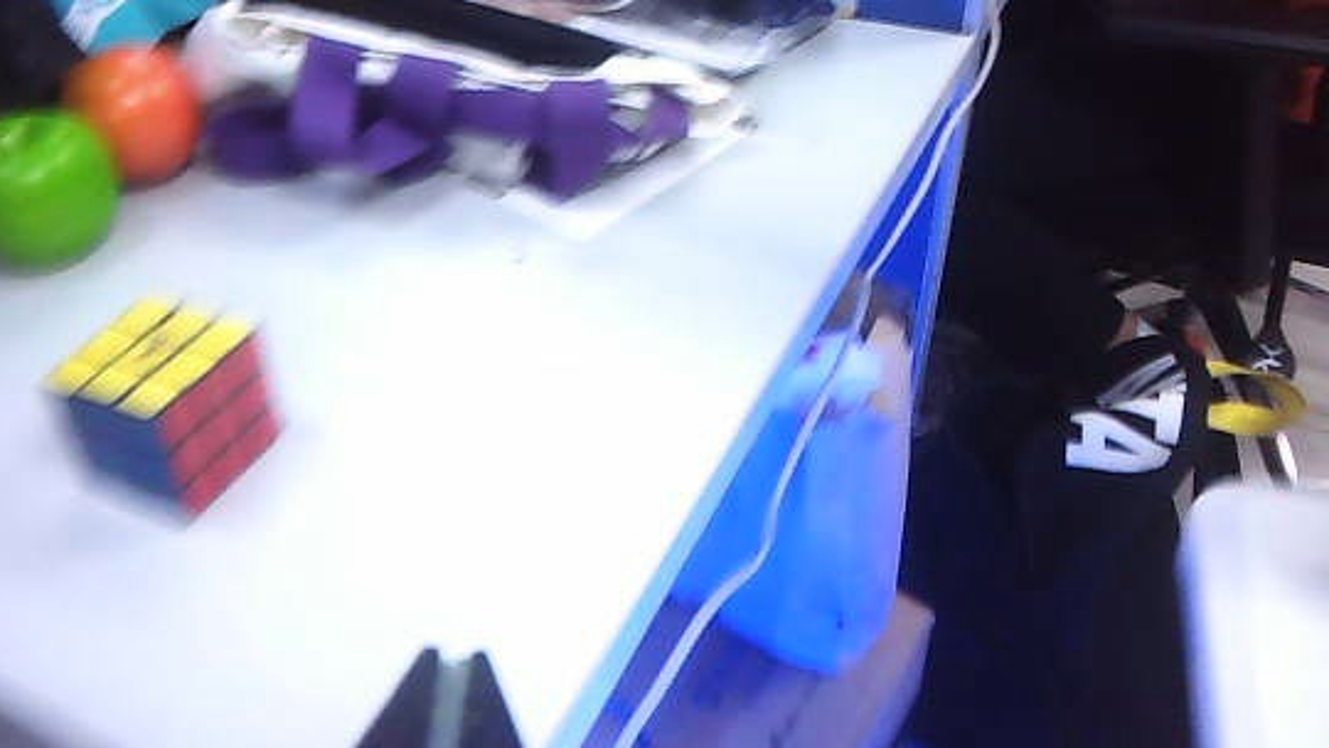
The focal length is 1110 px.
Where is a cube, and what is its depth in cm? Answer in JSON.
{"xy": [161, 394], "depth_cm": 41.0}
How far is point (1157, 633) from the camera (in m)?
0.867
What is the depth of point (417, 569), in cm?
40.9
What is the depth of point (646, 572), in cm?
40.5
